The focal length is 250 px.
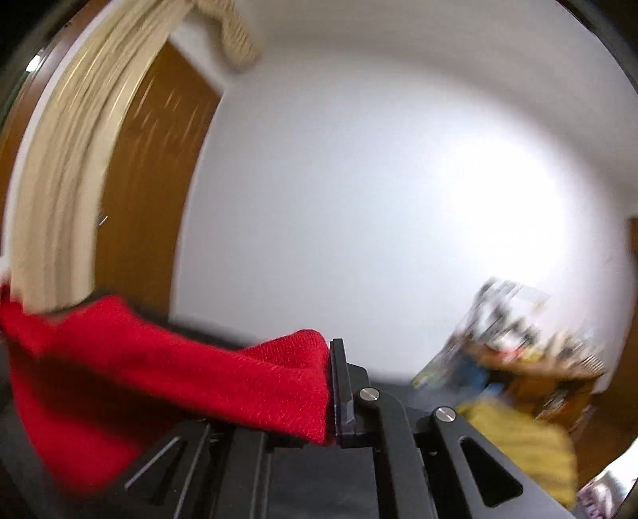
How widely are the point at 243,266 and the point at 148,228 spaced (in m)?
0.744

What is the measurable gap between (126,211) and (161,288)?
69.3 centimetres

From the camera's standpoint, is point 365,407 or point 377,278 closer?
point 365,407

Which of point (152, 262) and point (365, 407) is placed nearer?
point (365, 407)

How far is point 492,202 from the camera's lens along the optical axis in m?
1.424

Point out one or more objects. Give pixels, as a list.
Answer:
- red garment (160,379)

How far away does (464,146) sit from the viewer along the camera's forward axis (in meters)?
1.418

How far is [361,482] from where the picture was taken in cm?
22.0

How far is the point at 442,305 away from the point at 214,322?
1672 mm

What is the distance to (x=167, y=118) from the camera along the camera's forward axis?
1096mm

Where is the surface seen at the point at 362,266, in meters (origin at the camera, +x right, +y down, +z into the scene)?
(0.257, -0.075, 1.578)

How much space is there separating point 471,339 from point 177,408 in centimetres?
178.5

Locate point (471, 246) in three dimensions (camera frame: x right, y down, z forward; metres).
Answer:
(1.038, -0.222, 1.472)

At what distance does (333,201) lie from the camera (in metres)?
1.567

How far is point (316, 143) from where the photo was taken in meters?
1.543

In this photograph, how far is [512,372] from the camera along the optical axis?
103.2 centimetres

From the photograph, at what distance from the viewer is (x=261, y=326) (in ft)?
5.526

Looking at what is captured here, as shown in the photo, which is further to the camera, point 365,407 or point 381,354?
point 381,354
